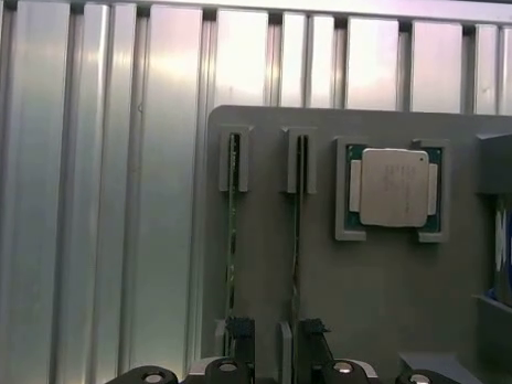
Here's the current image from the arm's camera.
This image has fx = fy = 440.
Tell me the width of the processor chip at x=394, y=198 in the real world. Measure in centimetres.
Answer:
I'd put it at 3.9 centimetres.
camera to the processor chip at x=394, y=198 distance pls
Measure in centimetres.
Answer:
I'd estimate 24.0 centimetres.
